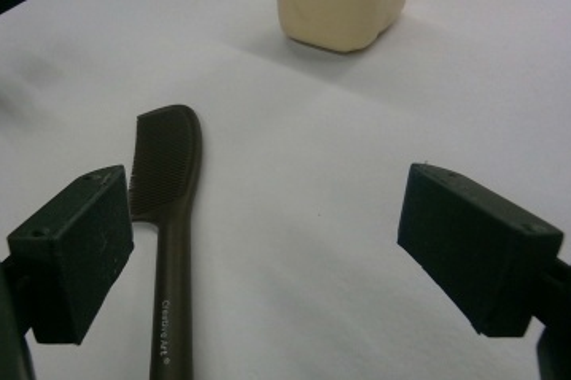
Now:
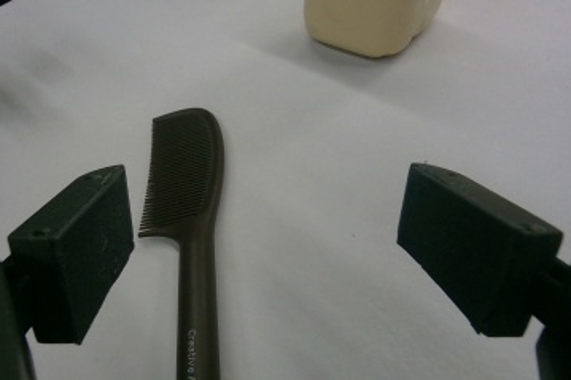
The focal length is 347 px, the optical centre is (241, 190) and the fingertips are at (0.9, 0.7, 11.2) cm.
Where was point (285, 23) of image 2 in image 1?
[261, 22]
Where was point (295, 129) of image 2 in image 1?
[269, 121]
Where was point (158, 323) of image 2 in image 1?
[138, 301]
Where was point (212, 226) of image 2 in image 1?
[189, 211]
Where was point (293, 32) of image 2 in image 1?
[269, 31]
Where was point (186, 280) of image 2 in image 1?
[162, 258]
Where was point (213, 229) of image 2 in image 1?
[190, 214]
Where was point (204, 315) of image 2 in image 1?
[178, 290]
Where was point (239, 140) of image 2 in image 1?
[217, 133]
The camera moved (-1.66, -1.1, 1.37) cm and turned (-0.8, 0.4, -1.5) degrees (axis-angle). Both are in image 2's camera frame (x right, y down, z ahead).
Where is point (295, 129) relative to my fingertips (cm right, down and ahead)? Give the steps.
Same point in image 1: (269, 121)
Lens distortion: small
With the camera's turn undone = (269, 121) rotated by (0.8, -0.4, 1.5) degrees = (269, 117)
Parallax in x = 269 - 295 = -26 px
Pixels from centre = 269 - 241 = 28 px
Depth = (focal length · move right - pixels from centre · move ahead) / parallax = (347 · (-1.66) - 28 · 1.37) / (-26) = (-576.02 - 38.36) / (-26) = -614.38 / (-26) = 23.6 cm
Right of the camera = (x - centre x) · depth / focal length = (295 - 241) · 23.6 / 347 = 3.7 cm
Down from the camera = (y - centre y) · depth / focal length = (129 - 190) · 23.6 / 347 = -4.1 cm
Offset = (right, down, depth) - fingertips = (3.7, -4.1, 23.6) - (0.9, 0.7, 11.2) = (2.8, -4.8, 12.4) cm
Between the fingers? no
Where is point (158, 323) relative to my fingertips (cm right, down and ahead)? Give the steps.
Same point in image 1: (138, 301)
Lens distortion: small
With the camera's turn undone = (138, 301) rotated by (0.8, -0.4, 1.5) degrees = (133, 293)
Parallax in y = 293 - 323 = -30 px
Pixels from centre = 293 - 190 = 103 px
Depth = (focal length · move down - pixels from centre · move ahead) / parallax = (347 · (-1.1) - 103 · 1.37) / (-30) = (-381.7 - 141.11) / (-30) = -522.81 / (-30) = 17.4 cm
Right of the camera = (x - centre x) · depth / focal length = (158 - 241) · 17.4 / 347 = -4.2 cm
Down from the camera = (y - centre y) · depth / focal length = (323 - 190) · 17.4 / 347 = 6.7 cm
Offset = (right, down, depth) - fingertips = (-4.2, 6.7, 17.4) - (0.9, 0.7, 11.2) = (-5.1, 6.0, 6.2) cm
Between the fingers? no
